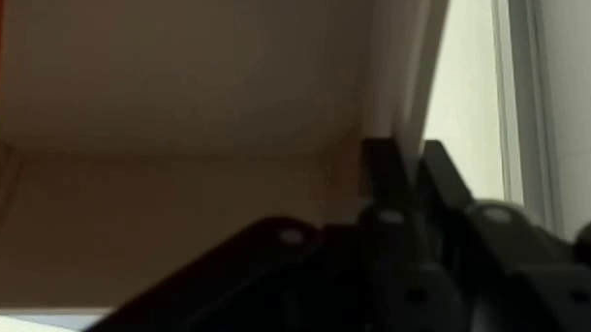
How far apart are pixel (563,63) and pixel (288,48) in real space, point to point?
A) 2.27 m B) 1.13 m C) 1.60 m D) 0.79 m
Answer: C
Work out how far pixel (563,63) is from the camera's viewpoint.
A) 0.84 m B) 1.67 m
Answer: B
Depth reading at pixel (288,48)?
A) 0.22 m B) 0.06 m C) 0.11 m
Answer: A
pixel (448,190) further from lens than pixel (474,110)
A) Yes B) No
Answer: B
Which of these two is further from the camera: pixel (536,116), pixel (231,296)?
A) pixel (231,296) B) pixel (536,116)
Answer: B
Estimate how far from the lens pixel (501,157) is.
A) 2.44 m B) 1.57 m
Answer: B
